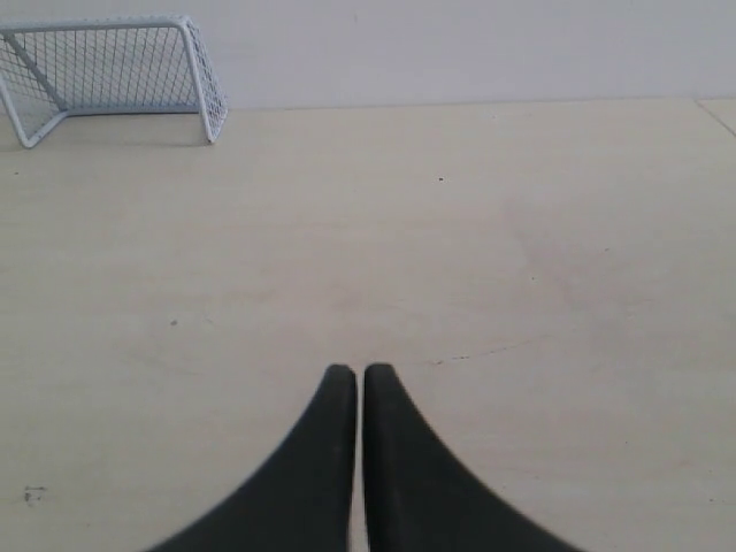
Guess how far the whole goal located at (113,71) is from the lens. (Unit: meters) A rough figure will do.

0.63 meters

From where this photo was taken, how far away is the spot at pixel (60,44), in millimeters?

602 millimeters

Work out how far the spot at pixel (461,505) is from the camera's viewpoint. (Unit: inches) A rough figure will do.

3 inches

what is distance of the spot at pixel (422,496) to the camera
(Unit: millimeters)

70 millimeters

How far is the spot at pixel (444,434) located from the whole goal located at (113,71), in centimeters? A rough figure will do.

54 centimeters

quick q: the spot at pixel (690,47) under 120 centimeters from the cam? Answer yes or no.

yes

